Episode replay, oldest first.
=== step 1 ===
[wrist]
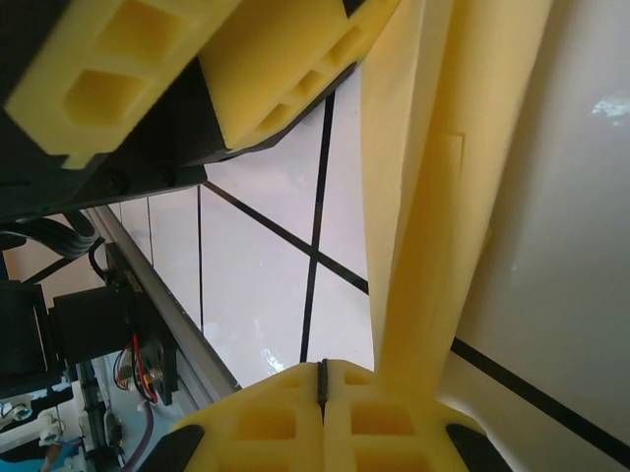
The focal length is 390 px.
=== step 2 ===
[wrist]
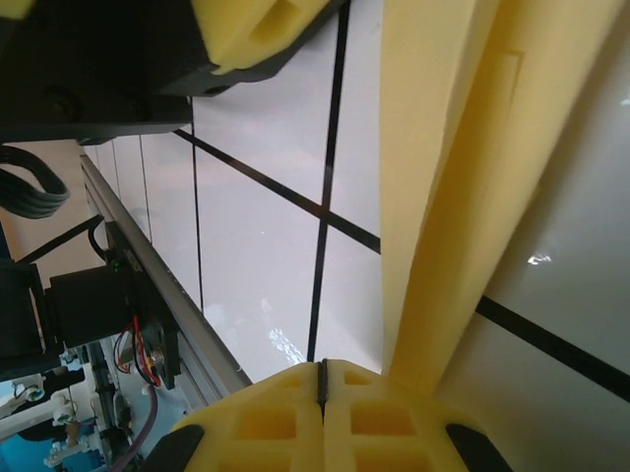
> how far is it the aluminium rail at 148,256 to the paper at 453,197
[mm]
That's roughly 297 millimetres.
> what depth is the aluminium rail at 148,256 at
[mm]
Roughly 317 millimetres.
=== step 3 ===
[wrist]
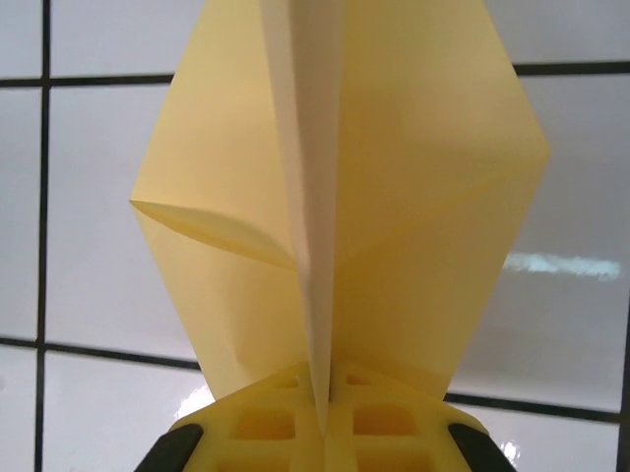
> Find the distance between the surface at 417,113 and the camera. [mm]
88 millimetres or so.
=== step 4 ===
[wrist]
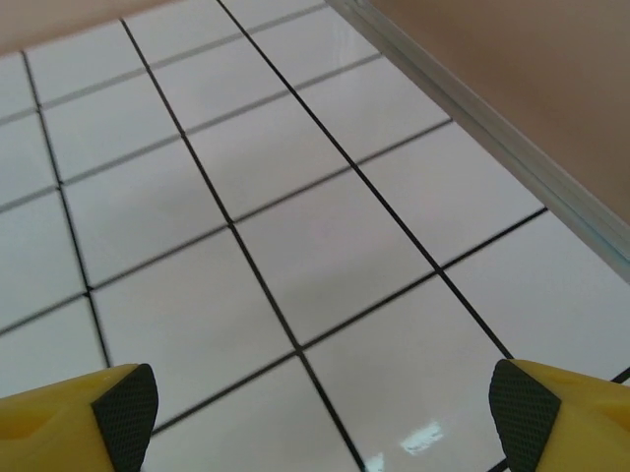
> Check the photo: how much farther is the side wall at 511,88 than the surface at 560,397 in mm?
My estimate is 255 millimetres.
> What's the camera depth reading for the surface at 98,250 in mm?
263 millimetres, roughly.
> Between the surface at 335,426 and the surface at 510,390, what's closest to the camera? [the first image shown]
The surface at 335,426, I think.
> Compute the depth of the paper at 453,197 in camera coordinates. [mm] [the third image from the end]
It's about 69 millimetres away.
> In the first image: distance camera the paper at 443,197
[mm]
It's 83 millimetres away.
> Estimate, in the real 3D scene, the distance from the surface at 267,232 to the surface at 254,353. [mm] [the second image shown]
About 63 millimetres apart.
